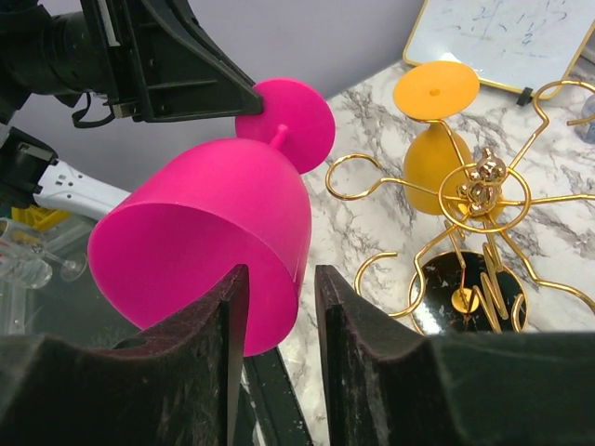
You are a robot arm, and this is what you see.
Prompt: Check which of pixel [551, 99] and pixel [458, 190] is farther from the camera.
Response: pixel [551, 99]

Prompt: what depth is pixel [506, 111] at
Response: 65.8 centimetres

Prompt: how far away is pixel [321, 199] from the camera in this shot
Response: 69.1 centimetres

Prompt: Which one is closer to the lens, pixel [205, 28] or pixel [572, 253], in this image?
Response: pixel [572, 253]

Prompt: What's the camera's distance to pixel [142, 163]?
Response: 81.4 centimetres

